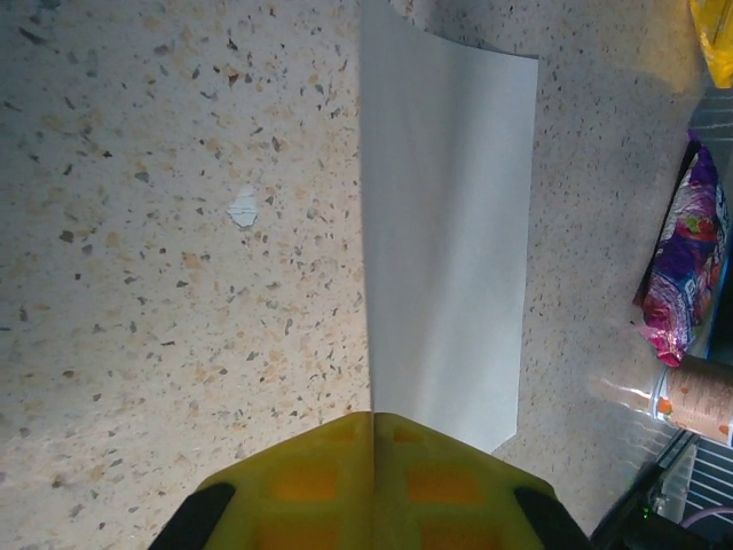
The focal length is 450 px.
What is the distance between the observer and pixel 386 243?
154 millimetres

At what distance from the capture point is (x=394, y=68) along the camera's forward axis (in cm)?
14.1

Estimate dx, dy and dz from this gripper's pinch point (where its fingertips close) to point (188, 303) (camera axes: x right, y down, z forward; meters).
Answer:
(-0.046, -0.027, 0.018)

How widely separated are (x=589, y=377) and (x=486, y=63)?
0.233 metres

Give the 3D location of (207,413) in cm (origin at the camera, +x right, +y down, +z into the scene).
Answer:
(-4.3, 3.8, 12.0)

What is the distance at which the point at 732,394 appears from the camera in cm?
40.2

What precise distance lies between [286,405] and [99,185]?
8.1cm

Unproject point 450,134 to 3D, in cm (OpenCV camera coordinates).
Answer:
(3.1, -5.2, 16.5)

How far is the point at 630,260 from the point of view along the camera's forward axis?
1.055ft

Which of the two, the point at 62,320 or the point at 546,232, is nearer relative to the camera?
the point at 62,320

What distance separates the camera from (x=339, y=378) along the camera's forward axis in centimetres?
15.1

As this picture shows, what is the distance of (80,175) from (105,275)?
0.022 m

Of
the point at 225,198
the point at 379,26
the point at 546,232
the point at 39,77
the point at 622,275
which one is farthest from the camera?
the point at 622,275

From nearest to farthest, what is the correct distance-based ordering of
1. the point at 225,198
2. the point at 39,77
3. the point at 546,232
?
the point at 39,77 < the point at 225,198 < the point at 546,232

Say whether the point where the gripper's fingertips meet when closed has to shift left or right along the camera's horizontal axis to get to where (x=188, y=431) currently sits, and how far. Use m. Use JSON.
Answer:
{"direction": "left", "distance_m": 0.049}

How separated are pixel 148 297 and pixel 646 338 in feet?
1.333

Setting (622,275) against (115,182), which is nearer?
(115,182)

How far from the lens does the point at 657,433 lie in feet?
1.583

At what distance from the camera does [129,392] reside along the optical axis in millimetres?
106

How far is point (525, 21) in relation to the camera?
0.600 ft

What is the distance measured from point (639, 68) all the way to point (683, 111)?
0.336 ft

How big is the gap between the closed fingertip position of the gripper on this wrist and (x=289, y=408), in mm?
53

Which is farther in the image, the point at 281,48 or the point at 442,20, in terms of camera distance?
the point at 442,20

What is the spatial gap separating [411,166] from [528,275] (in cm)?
10.3

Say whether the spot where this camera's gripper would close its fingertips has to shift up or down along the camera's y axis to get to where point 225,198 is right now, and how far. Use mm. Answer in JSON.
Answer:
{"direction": "up", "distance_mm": 53}

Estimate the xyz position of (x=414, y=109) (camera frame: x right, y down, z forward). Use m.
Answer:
(0.016, -0.056, 0.151)

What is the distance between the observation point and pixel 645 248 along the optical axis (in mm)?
338
